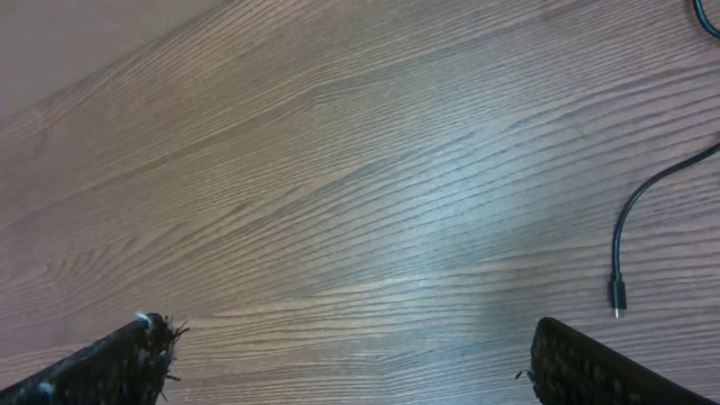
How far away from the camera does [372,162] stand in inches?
14.97

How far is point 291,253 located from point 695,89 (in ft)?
1.290

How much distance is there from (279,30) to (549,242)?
1.208 ft

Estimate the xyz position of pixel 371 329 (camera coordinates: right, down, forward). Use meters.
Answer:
(0.015, 0.131, 0.372)

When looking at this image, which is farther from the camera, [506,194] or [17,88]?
[17,88]

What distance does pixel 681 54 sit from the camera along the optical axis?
29.6 cm

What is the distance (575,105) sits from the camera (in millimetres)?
320

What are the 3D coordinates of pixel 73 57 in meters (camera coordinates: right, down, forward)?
(-0.389, -0.196, 0.496)

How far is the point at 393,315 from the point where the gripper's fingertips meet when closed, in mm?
284

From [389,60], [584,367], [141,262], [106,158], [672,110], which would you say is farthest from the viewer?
[106,158]

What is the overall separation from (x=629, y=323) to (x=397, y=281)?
0.647 feet

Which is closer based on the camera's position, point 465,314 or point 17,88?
point 465,314

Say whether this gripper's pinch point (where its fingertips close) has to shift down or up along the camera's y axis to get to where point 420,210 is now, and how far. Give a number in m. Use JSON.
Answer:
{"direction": "up", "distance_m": 0.025}

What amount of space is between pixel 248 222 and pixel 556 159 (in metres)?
0.329

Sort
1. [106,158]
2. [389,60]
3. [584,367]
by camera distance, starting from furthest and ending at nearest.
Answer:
[106,158] > [389,60] > [584,367]

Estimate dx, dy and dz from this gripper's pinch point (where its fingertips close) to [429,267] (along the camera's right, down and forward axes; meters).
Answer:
(0.071, 0.030, 0.261)

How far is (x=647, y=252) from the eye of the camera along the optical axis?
0.297 m

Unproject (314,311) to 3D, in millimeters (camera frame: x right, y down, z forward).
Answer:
(-46, 119, 394)

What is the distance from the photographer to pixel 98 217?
51.4 cm

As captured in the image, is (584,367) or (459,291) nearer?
(584,367)

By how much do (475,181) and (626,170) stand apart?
122 mm

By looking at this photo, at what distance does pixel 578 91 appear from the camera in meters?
0.319

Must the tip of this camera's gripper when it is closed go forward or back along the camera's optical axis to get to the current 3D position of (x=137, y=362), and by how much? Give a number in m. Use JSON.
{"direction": "back", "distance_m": 0.018}

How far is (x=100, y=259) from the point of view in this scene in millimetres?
509

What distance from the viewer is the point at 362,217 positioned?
1.251ft

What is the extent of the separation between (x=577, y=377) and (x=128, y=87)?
0.600 metres

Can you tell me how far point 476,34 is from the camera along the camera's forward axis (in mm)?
351
